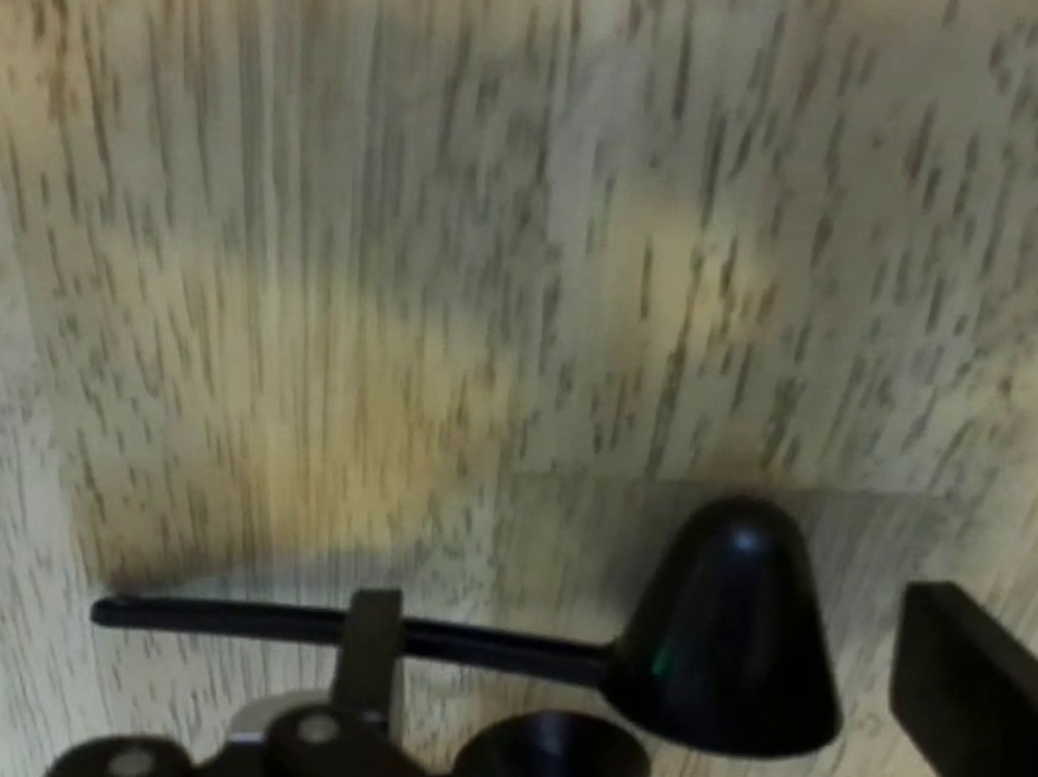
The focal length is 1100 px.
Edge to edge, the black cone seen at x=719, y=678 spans 30mm.
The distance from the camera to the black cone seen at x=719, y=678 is 156mm.
